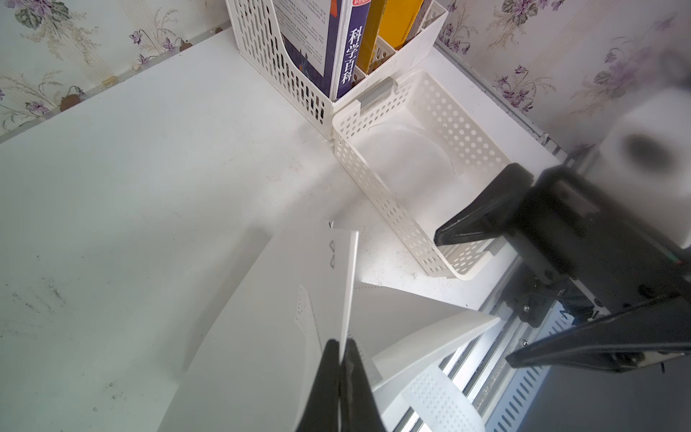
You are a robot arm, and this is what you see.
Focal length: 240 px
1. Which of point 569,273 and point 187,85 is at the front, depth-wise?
Point 569,273.
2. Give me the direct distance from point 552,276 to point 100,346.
Approx. 51.3 cm.
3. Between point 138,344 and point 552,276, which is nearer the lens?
Point 552,276.
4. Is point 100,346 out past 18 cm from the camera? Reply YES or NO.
YES.
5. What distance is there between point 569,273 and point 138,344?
Approx. 48.0 cm.
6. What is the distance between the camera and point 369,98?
Approx. 39.9 cm.
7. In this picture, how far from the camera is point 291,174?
Approx. 42.8 cm.
